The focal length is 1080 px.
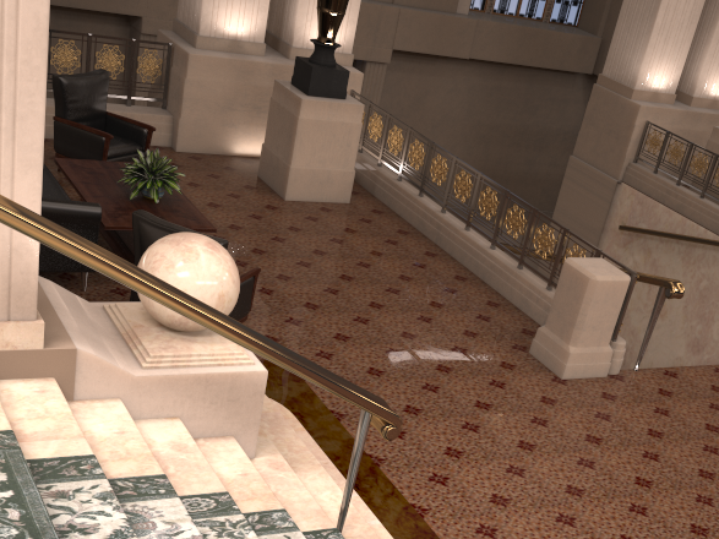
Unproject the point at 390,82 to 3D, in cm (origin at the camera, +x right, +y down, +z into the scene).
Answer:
(58, -335, 2072)

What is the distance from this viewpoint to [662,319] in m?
13.5

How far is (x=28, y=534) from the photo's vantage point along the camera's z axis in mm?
3529

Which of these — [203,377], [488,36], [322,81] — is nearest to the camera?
[203,377]

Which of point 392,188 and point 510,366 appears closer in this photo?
point 510,366

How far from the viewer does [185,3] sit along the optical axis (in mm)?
11727

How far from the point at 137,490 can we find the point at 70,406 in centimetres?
73

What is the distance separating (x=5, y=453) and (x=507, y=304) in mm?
5887

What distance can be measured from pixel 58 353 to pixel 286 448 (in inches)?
63.2

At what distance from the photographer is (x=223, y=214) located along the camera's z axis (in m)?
9.92

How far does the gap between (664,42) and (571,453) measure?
338 inches

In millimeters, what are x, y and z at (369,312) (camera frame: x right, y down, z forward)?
(76, 340, 8470)

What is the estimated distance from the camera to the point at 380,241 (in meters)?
10.1

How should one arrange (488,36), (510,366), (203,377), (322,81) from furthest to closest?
(488,36) → (322,81) → (510,366) → (203,377)

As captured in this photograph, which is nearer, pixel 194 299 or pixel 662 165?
pixel 194 299

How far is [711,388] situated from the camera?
8395 mm

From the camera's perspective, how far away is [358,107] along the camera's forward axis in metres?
10.7

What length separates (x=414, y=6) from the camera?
65.6 feet

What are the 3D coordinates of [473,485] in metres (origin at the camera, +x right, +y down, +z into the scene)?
(0.67, 1.27, 6.29)

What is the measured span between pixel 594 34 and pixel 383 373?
16.1 meters

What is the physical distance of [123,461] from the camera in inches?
179

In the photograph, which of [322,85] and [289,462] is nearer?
[289,462]

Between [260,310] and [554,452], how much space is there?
2.50m
